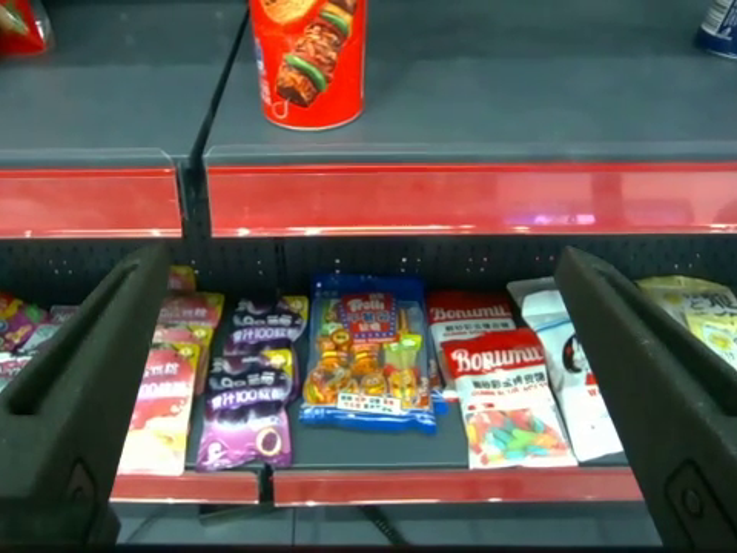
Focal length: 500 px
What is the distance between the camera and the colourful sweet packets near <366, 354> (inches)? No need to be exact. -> 25 inches
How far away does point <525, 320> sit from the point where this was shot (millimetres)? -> 684 millimetres
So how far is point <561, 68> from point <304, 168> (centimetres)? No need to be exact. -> 23 centimetres
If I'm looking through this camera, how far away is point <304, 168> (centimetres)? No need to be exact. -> 32 centimetres
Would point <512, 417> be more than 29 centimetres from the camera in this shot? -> yes
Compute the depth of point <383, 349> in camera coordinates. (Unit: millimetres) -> 644 millimetres
